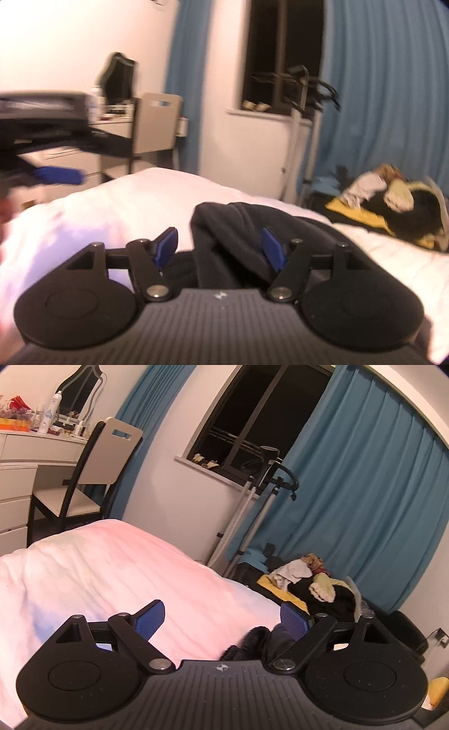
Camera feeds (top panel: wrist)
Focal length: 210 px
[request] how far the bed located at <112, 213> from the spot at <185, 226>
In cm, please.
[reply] Roughly 15.0 cm in a straight line.
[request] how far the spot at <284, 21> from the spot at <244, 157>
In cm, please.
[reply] Roughly 123.1 cm in a straight line.
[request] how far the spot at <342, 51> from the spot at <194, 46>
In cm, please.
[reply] Roughly 123.0 cm in a straight line.
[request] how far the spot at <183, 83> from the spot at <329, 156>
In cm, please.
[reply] Roughly 136.3 cm in a straight line.
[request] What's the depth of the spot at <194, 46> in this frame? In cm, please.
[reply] It's 158.2 cm away.
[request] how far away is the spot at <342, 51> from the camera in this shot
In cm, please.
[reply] That's 102.1 cm.
